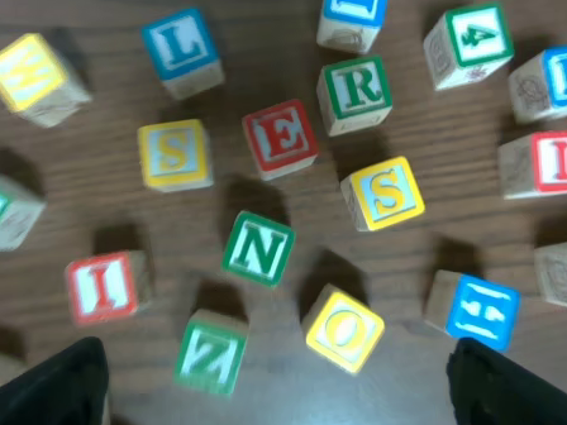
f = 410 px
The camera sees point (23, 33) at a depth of 23.1 centimeters.
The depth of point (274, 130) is 20.2 centimeters.
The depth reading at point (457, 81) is 22.9 centimeters.
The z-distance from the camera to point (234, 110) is 23.2 centimeters.
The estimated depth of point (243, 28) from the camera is 23.5 centimeters.
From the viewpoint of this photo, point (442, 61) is 22.1 centimeters away.
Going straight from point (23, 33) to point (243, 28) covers 12.6 centimeters.
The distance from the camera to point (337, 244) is 23.0 centimeters.
